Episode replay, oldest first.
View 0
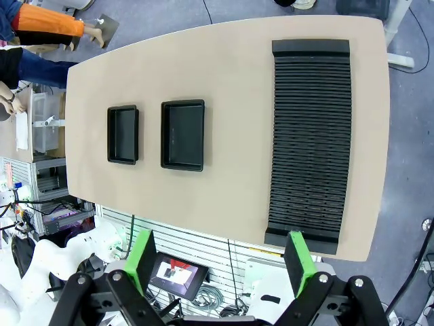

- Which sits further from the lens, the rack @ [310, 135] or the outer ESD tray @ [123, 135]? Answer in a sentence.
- The outer ESD tray is the more distant one.
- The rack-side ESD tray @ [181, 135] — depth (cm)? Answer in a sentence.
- It's roughly 68.2 centimetres from the lens.
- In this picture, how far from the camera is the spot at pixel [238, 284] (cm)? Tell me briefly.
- About 82.3 centimetres from the camera.
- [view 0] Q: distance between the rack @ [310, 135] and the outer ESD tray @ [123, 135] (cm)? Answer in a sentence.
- The distance is about 60.0 centimetres.
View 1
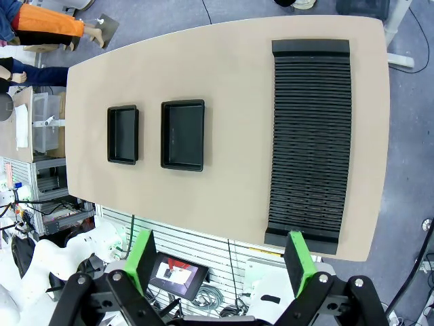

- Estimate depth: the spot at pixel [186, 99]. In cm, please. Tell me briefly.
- Close to 66.0 centimetres.
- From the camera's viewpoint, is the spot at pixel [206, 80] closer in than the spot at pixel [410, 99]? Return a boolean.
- true
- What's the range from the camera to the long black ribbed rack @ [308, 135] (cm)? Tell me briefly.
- 51.4 centimetres, roughly.
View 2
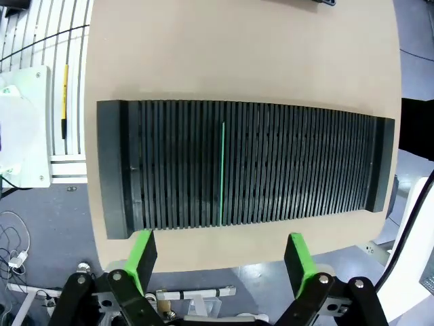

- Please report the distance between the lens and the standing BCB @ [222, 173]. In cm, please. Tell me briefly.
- Around 33.3 centimetres.
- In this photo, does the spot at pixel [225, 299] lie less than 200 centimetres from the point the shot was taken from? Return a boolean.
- true
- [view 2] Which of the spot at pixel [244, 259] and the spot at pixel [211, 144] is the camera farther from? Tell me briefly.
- The spot at pixel [244, 259], I'd say.
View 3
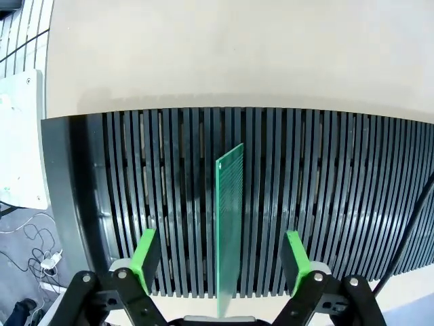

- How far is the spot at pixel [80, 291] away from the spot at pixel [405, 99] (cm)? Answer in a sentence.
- I'd say 30.2 centimetres.
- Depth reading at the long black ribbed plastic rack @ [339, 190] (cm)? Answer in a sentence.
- It's roughly 19.1 centimetres from the lens.
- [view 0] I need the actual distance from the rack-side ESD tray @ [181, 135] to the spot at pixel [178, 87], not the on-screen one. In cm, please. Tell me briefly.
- 13.9 centimetres
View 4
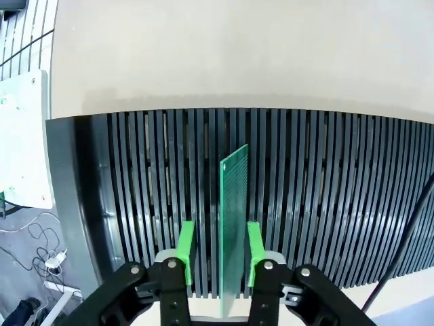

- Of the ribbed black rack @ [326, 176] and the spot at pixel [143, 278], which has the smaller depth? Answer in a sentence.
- The spot at pixel [143, 278] is closest.
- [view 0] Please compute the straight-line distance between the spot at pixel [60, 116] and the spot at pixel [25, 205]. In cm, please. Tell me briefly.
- ~86.8 centimetres
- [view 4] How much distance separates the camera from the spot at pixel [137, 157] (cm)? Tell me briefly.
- About 18.9 centimetres from the camera.
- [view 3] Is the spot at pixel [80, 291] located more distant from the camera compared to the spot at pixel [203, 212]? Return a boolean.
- false
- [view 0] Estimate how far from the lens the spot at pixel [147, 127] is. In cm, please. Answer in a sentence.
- It's 73.4 centimetres away.
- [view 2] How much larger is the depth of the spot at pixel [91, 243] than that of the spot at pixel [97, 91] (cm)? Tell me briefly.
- 95.4 centimetres, approximately.
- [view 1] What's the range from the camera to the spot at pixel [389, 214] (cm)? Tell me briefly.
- Approximately 119.7 centimetres.
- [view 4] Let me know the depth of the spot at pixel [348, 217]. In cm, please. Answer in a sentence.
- It's 19.8 centimetres away.
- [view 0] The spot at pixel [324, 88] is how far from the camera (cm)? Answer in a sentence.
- I'd say 48.1 centimetres.
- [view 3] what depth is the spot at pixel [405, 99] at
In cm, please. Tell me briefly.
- Roughly 19.1 centimetres.
